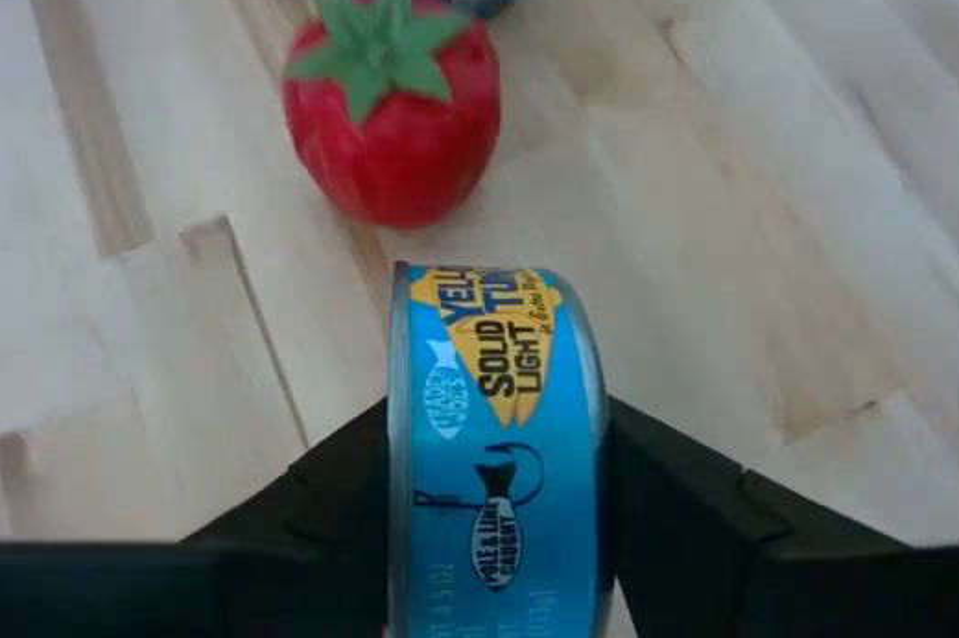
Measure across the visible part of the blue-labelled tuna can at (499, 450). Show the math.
True span ~ 3.1 cm
Endpoints: (388, 450), (602, 450)
Apparent span = 602 - 388 = 214 px
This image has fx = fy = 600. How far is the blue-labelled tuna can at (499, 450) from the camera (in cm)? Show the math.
Depth = focal length * true span / apparent span = 600 * 3.1 / 214 = 8.7 cm
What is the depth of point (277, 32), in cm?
22.9
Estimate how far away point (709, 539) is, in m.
0.066
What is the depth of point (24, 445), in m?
0.178
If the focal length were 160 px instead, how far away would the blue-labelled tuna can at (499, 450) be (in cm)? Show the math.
Depth = focal length * true span / apparent span = 160 * 3.1 / 214 = 2.3 cm
